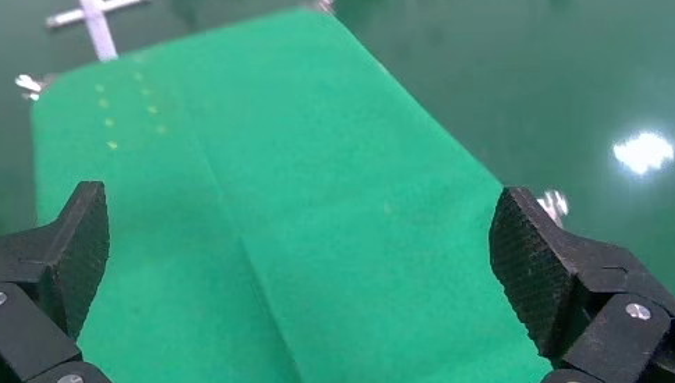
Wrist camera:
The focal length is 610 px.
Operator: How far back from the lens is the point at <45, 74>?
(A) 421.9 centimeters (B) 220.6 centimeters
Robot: (B) 220.6 centimeters
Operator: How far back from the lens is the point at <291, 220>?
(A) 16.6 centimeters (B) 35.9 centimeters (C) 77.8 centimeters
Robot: (C) 77.8 centimeters
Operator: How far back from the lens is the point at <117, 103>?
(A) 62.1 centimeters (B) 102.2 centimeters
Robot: (B) 102.2 centimeters
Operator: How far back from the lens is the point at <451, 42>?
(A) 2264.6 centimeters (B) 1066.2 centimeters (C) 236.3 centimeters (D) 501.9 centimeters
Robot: (C) 236.3 centimeters
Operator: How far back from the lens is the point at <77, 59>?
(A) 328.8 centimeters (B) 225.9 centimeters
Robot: (B) 225.9 centimeters
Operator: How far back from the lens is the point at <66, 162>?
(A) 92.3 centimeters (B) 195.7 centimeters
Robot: (A) 92.3 centimeters
